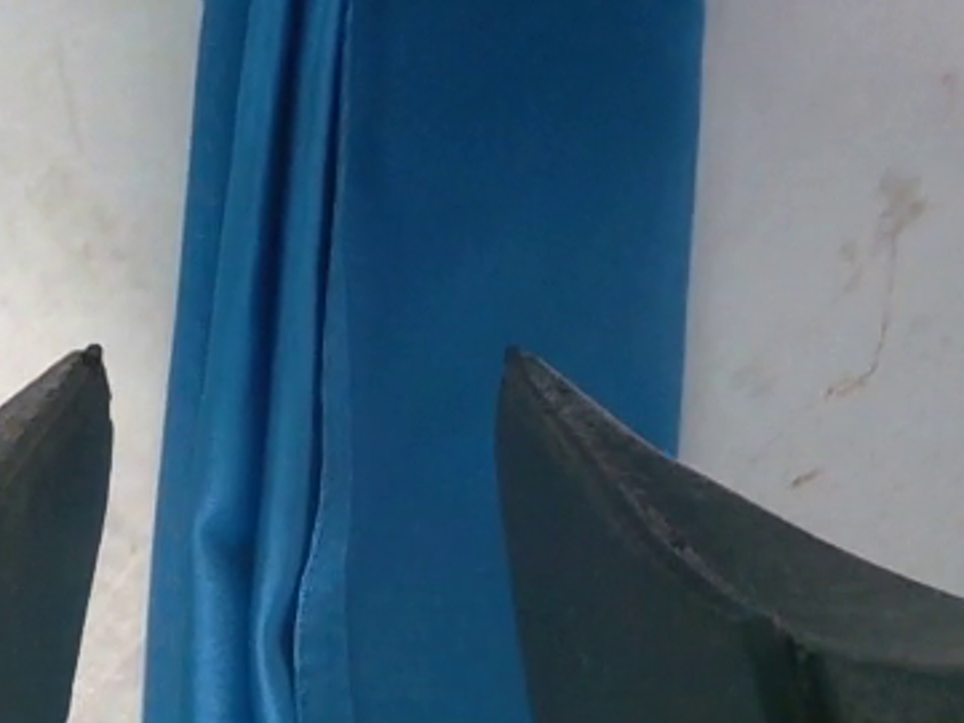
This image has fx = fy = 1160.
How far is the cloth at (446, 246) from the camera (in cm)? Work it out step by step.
Physical span ≈ 8.7 cm
Edge pixels: (185, 229), (686, 262)
Span in pixels = √((686 - 185)² + (262 - 229)²) = 502 px
Depth = focal length × physical span / span in pixels = 1160 × 8.7 / 502 = 20.1 cm
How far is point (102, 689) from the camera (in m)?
0.203
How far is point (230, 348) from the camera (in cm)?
18.3
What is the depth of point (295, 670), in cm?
18.5
